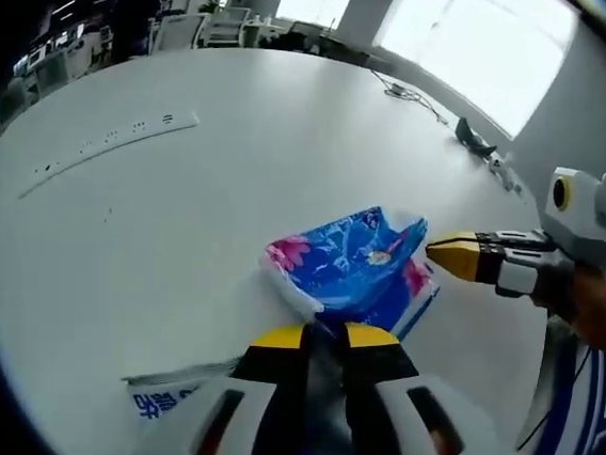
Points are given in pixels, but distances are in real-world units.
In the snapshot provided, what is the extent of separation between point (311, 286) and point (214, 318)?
2.59 inches

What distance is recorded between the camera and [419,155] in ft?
1.23

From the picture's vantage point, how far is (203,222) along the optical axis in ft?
0.55

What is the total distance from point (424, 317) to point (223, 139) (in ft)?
0.91

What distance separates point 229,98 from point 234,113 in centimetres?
5.9

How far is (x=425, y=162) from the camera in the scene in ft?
1.19

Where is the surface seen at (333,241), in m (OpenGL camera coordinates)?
(0.021, -0.010, -0.153)

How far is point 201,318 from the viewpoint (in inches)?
4.91

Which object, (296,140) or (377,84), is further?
(377,84)

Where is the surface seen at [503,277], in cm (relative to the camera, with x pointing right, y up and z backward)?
(13.9, -3.5, -10.9)

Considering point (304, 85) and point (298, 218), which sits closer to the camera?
point (298, 218)

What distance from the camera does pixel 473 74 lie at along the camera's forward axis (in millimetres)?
1184

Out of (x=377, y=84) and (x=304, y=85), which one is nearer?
(x=304, y=85)

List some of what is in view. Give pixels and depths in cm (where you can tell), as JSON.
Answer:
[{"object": "white worktop", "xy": [168, 212], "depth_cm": 16.3}, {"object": "long white strip", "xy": [105, 148]}]

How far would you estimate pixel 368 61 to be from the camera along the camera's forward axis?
1.55m

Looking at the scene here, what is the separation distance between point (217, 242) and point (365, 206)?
151 millimetres

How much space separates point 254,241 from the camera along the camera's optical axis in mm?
170

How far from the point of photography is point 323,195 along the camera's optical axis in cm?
22.2
